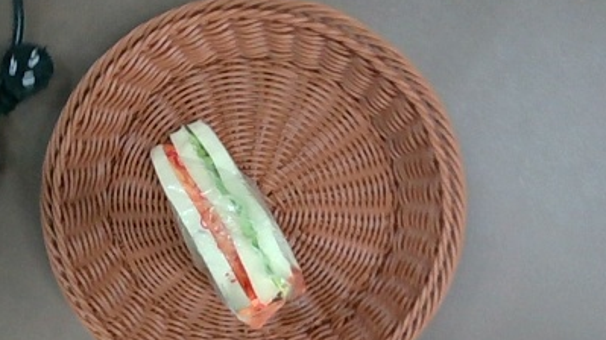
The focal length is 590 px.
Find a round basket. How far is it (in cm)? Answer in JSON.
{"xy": [380, 132], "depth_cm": 42.7}
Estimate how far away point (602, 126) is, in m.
0.43
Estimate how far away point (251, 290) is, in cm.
34.3
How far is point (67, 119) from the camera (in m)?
0.40
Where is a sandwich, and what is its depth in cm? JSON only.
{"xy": [228, 225], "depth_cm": 36.8}
